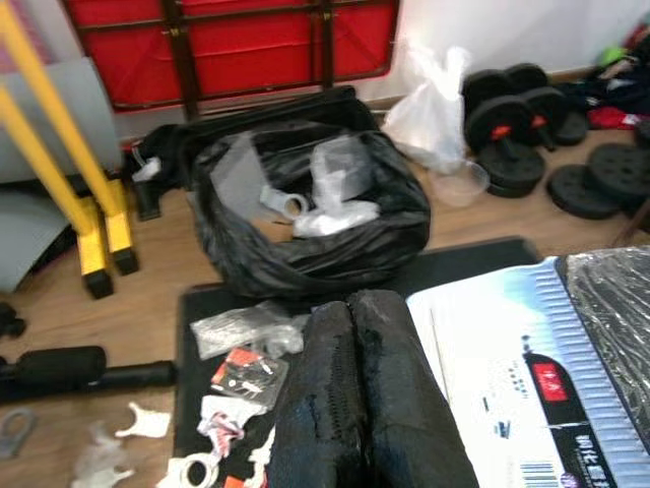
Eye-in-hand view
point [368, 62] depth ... 121.8 centimeters.
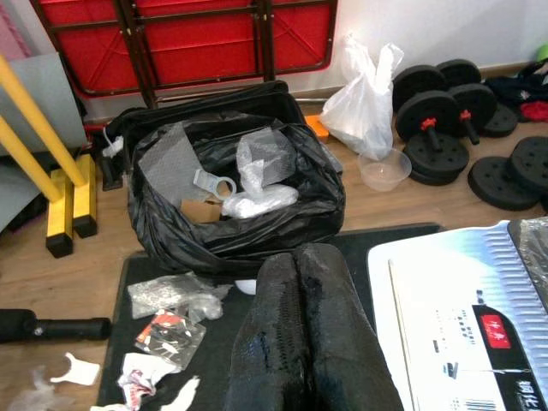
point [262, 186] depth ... 88.3 centimeters.
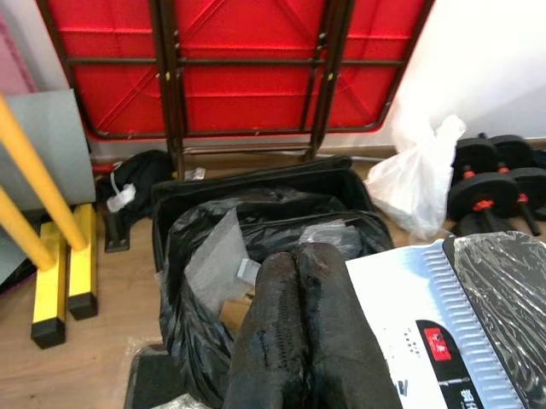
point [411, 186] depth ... 102.0 centimeters.
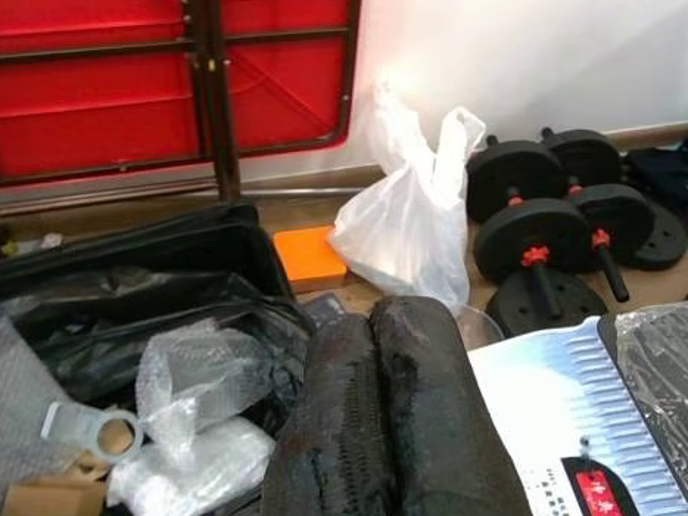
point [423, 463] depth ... 6.5 centimeters.
